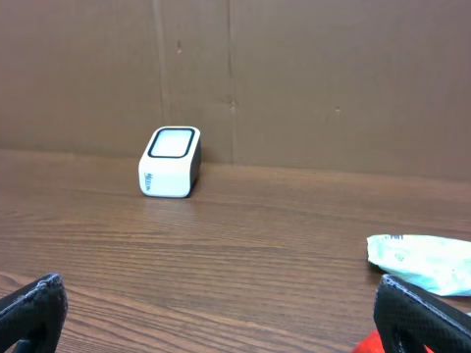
<question>how far is the green packet off the gripper centerline, left or right (centimetres)? Just the number. Positive means right.</question>
<answer>+23.9</answer>
<question>How far must you still advance to be level with the green packet (centimetres)? Just the number.</question>
<answer>18.4</answer>
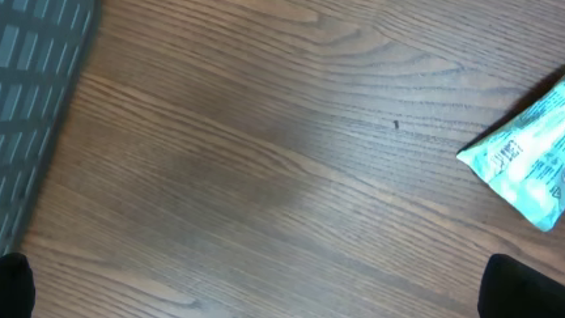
<question>how far is the teal packet off the gripper centerline, left or right (centimetres)? Just the number. Use signs: + is right.</question>
<answer>+22.6</answer>
<question>How far must you still advance to be level with the teal packet (centimetres)? Just the number.</question>
<answer>22.4</answer>
